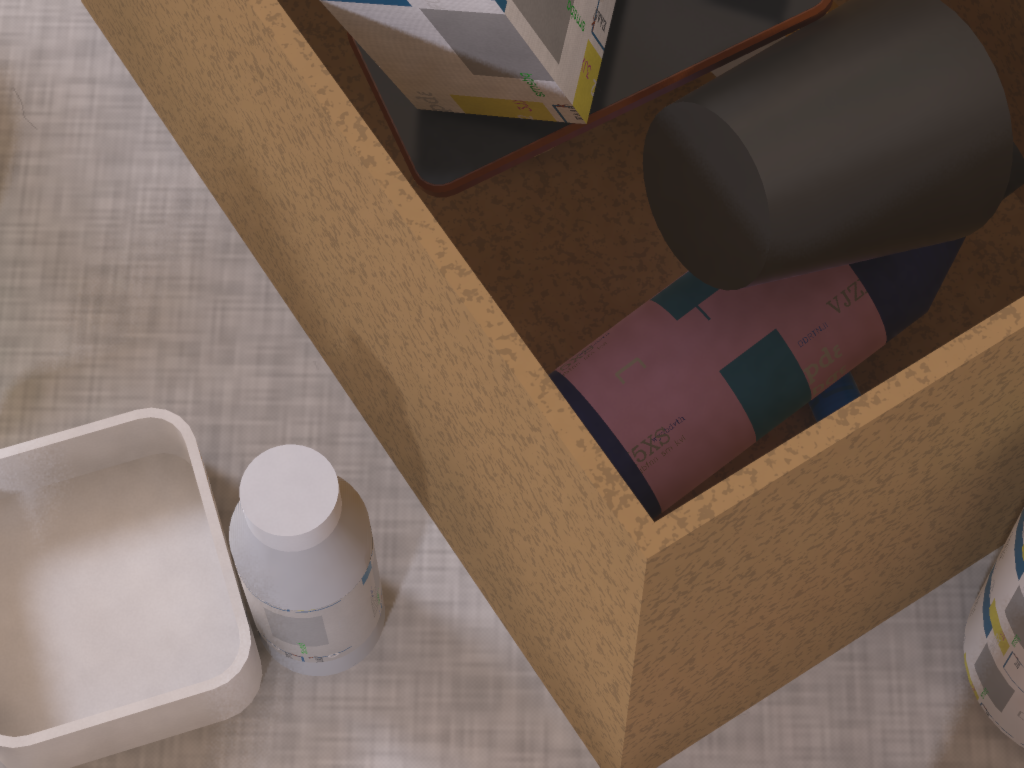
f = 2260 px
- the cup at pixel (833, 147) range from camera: 26.1 in
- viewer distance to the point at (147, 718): 29.3 in
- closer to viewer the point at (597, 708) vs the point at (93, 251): the point at (597, 708)
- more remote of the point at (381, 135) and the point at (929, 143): the point at (381, 135)
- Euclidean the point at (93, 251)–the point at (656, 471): 9.5 in
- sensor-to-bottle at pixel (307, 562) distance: 27.3 in
